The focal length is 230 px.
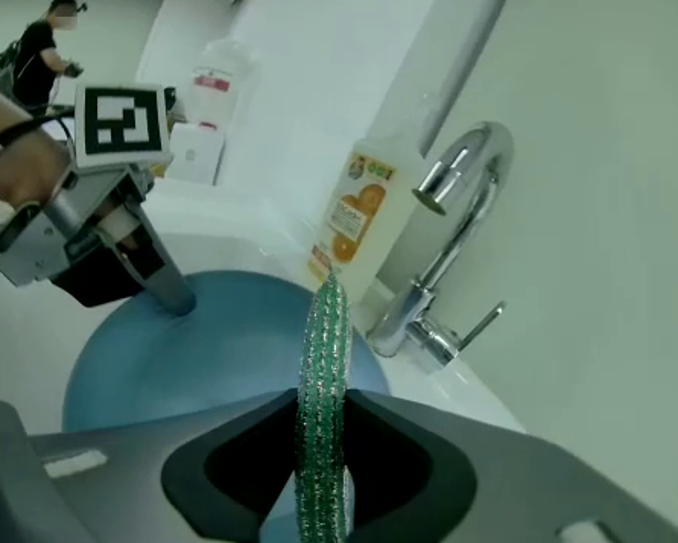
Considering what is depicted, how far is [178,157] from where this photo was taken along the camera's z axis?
0.998 meters

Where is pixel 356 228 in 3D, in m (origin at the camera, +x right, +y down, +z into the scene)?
(0.021, -0.051, 0.274)

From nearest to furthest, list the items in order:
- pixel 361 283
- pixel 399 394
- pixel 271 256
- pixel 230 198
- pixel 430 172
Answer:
pixel 430 172, pixel 399 394, pixel 361 283, pixel 271 256, pixel 230 198

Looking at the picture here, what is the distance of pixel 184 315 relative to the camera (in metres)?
0.175

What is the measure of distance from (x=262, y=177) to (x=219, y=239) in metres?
0.396

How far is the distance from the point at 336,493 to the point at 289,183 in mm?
597

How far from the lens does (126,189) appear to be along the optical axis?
112 mm

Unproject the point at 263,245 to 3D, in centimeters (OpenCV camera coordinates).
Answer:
(-13.7, -4.8, 40.5)

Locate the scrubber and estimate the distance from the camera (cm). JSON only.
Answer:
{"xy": [324, 359], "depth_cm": 9.7}

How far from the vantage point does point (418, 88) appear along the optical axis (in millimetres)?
369

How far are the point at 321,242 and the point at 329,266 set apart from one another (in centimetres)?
3.7

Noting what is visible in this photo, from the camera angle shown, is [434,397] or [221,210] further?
[221,210]

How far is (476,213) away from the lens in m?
0.199

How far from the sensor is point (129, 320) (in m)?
0.140

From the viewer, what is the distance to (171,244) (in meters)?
0.320

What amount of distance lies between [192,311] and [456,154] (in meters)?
0.226

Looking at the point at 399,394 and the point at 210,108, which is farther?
the point at 210,108

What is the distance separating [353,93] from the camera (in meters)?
0.405
